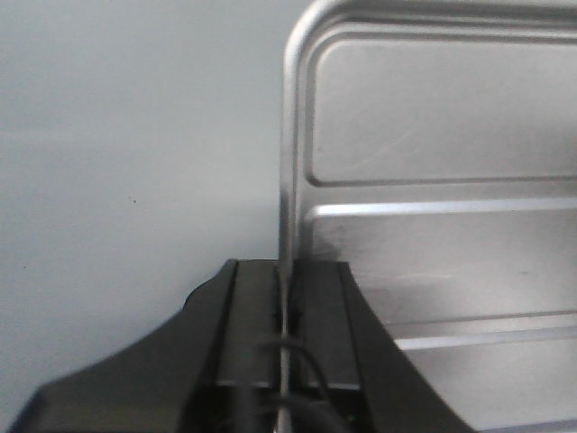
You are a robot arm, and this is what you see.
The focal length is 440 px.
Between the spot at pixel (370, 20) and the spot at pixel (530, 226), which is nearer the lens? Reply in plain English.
The nearer to the camera, of the spot at pixel (530, 226) and the spot at pixel (370, 20), is the spot at pixel (370, 20).
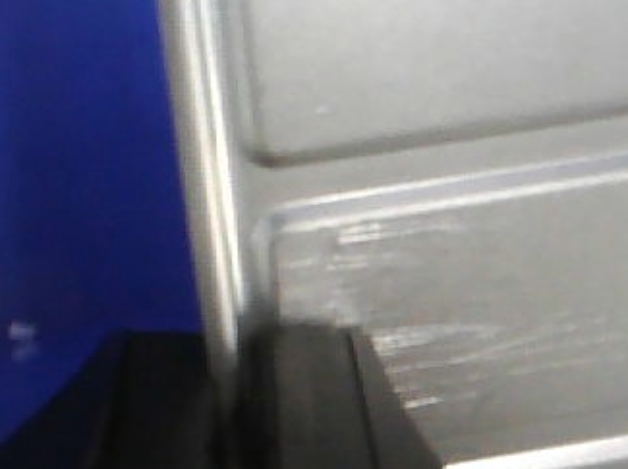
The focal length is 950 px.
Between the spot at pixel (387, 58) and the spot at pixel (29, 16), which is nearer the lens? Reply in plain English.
The nearer to the camera, of the spot at pixel (29, 16) and the spot at pixel (387, 58), is the spot at pixel (387, 58).
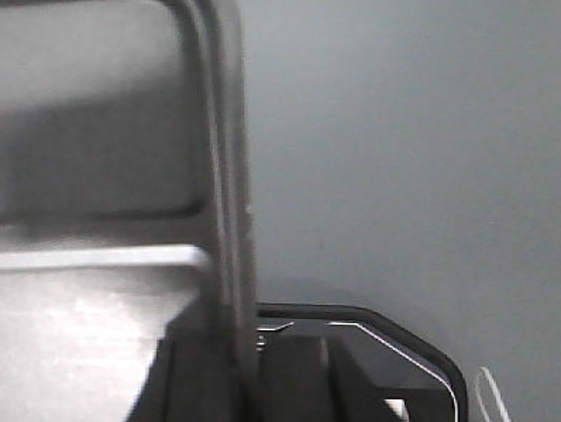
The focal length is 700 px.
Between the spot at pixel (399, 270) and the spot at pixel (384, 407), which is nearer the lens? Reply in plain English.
The nearer to the camera, of the spot at pixel (384, 407) and the spot at pixel (399, 270), is the spot at pixel (384, 407).
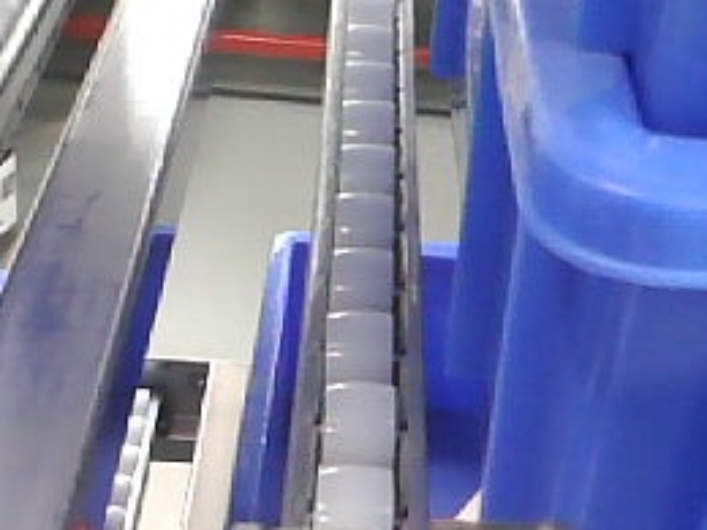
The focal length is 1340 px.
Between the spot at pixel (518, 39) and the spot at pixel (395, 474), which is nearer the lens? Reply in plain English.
The nearer to the camera, of the spot at pixel (395, 474) and the spot at pixel (518, 39), is the spot at pixel (518, 39).
